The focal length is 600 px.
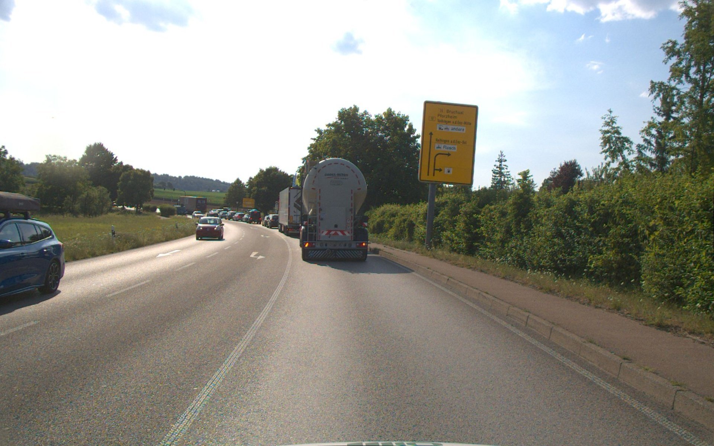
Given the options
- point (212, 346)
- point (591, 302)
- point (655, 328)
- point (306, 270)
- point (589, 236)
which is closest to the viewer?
point (212, 346)

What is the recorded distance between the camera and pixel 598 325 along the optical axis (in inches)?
324

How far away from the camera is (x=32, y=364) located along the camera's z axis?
634 cm

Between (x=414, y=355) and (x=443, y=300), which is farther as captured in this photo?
(x=443, y=300)

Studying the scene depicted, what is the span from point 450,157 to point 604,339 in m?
20.6

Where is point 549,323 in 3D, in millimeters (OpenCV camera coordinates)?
(2589, 1384, 8357)

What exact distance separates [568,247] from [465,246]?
778cm

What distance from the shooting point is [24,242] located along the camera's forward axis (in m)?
10.7

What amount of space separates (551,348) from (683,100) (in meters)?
14.0

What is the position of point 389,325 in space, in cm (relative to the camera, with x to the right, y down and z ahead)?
(41, 153, 908)

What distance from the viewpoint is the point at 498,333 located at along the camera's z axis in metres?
8.38

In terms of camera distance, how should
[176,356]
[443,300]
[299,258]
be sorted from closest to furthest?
[176,356] < [443,300] < [299,258]

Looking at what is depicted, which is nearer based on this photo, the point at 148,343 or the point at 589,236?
the point at 148,343

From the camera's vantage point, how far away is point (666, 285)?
10246 mm

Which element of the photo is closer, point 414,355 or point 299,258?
point 414,355

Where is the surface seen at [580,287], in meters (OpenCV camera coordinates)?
(4.26, 1.28, 11.76)

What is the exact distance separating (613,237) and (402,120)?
49835 millimetres

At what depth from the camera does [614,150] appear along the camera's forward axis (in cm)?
1823

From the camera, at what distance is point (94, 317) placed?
926 centimetres

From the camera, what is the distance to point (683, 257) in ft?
32.4

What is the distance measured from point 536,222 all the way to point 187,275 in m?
9.84

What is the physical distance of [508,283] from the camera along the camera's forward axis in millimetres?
14119

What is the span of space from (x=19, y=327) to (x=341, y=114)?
55.7 metres
